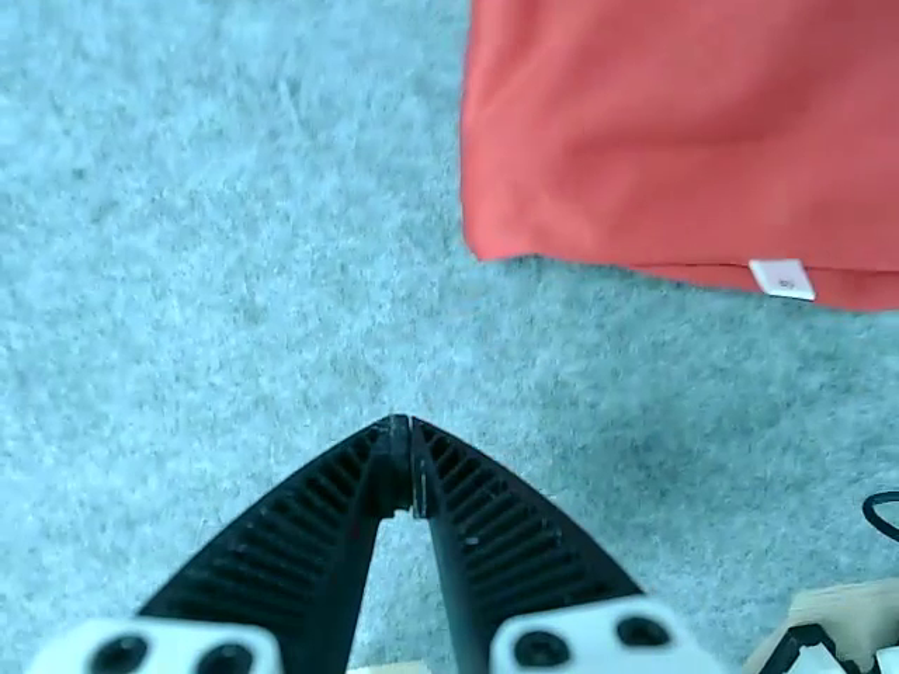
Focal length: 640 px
Give me the width of the white tag at (778, 277), please. (in mm) Digits only.
=> 17
What distance separates the white tag at (778, 277) from the camera (mm)? Digits only.
=> 219
